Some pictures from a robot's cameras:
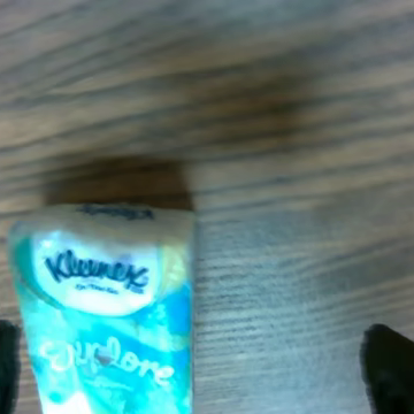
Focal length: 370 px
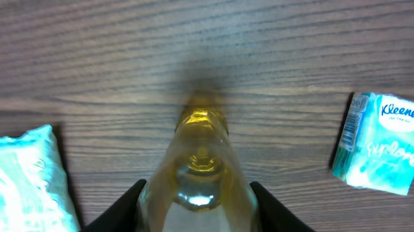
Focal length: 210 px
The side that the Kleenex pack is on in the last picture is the right.
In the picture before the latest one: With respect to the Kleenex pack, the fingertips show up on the right side of the frame.
